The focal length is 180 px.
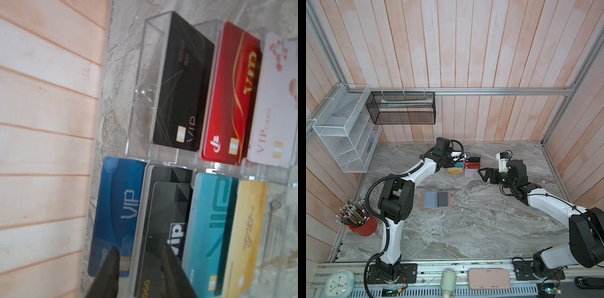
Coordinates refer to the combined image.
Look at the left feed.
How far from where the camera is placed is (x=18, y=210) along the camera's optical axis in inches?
11.13

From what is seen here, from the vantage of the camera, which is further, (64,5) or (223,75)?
(64,5)

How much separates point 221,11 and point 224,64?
124 mm

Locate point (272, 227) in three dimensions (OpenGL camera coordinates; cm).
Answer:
(10.4, -6.2, -16.4)

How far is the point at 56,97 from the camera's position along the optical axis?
31.5 cm

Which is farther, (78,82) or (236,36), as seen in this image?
(78,82)

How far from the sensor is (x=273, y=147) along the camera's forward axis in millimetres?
137

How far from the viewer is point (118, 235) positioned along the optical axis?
136mm

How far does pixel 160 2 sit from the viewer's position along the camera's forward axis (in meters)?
0.265

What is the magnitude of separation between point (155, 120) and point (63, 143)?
0.259 m

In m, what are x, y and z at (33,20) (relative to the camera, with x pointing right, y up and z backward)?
(-0.184, 0.191, -0.283)

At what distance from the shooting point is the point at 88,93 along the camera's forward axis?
0.360 m

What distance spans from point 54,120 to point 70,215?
0.556 feet

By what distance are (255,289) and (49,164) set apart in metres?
0.318

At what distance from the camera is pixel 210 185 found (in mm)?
133

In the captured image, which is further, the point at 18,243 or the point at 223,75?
the point at 18,243

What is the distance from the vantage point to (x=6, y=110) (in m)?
0.263
